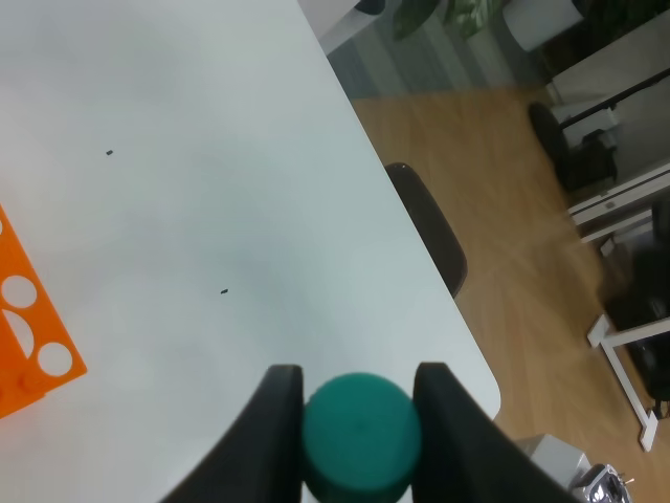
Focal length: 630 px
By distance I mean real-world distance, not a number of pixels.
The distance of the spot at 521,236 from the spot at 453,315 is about 7.9 feet.
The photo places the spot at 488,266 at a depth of 8.5 feet.
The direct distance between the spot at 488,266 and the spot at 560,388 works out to 1.9 feet.
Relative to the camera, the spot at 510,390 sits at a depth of 7.6 feet.
